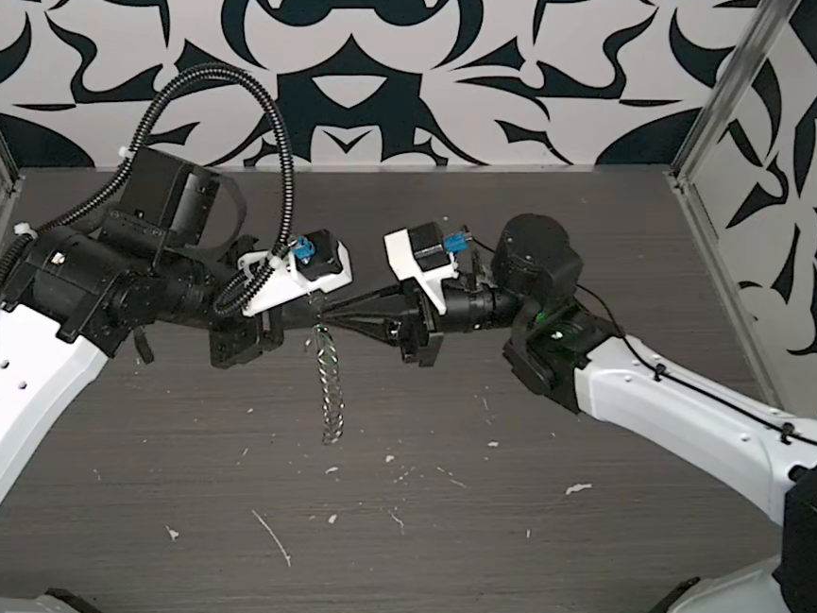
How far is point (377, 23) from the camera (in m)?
1.065
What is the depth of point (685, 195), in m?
1.265
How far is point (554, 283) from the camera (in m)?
0.585
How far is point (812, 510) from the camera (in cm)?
42.9
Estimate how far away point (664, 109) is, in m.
1.190
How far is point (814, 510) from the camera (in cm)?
42.9
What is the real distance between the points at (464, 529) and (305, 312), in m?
0.405
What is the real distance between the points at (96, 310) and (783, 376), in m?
1.006
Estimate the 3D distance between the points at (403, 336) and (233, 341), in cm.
16.5
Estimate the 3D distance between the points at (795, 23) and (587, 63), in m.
0.278
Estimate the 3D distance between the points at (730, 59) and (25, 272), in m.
1.091
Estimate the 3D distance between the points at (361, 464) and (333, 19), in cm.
62.8
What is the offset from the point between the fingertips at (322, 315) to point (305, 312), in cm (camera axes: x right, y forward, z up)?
-1.5, -2.8, 0.6
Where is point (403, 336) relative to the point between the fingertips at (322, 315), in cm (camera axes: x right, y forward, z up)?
7.5, -0.5, -1.9
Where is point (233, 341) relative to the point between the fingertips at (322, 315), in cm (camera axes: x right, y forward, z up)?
-7.4, -7.7, -1.3
